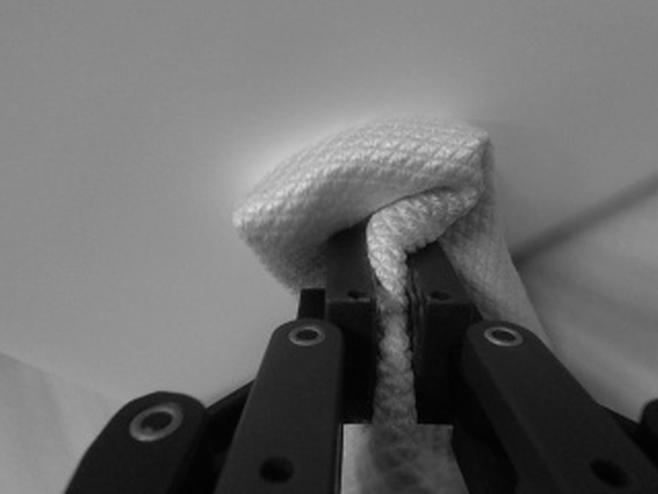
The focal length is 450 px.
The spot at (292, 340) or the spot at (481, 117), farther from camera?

the spot at (481, 117)

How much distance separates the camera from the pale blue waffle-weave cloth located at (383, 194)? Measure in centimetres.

9 centimeters

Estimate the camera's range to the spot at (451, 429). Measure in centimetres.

8 centimeters

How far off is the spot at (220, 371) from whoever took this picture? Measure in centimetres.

17 centimeters

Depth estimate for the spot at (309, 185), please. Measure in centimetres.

9 centimeters

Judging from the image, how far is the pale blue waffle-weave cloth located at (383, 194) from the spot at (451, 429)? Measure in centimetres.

5 centimeters

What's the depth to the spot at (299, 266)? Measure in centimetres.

10 centimeters

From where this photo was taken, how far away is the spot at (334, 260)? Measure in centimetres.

9 centimeters

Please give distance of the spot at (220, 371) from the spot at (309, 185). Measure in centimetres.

11 centimeters

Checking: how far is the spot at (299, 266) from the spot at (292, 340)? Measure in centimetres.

3 centimeters

